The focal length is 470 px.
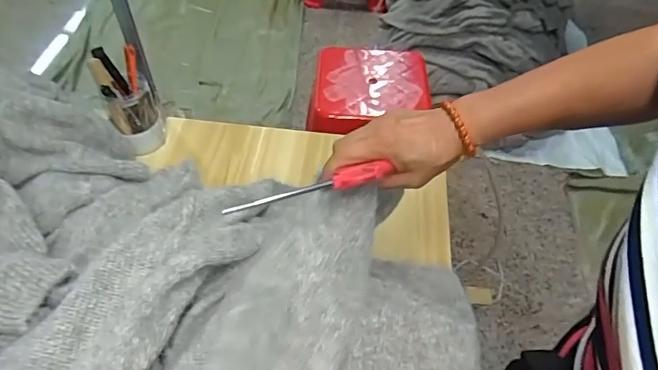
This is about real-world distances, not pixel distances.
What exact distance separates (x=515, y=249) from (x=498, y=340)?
1.039 ft

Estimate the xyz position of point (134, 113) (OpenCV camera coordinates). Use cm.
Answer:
(-30.8, -11.3, 72.6)

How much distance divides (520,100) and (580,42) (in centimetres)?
215.4

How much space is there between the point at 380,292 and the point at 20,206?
45.0cm

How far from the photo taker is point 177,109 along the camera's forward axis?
1.745 meters

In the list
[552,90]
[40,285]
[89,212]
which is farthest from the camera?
[89,212]

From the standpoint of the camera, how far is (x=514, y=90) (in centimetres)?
44.8

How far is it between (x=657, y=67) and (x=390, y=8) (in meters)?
1.772

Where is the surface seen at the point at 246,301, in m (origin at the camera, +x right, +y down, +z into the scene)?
(-0.070, 0.099, 0.392)

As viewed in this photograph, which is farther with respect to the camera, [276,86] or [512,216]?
[276,86]

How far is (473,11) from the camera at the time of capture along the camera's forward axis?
1.702m

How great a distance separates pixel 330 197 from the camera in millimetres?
461

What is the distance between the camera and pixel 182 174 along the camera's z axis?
68.3cm

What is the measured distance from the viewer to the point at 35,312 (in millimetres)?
470

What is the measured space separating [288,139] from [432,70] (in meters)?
1.065

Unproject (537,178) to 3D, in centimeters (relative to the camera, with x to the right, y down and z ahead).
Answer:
(72.3, -2.1, 165.2)

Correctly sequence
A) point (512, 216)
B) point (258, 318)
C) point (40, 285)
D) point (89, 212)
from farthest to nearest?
1. point (512, 216)
2. point (89, 212)
3. point (40, 285)
4. point (258, 318)

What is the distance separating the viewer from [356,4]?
235.2 cm

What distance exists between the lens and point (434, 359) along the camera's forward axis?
1.692 feet

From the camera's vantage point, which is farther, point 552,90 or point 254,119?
point 254,119

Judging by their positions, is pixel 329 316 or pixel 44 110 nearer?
pixel 329 316

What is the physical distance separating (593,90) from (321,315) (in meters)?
0.315

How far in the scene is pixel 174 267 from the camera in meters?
0.485
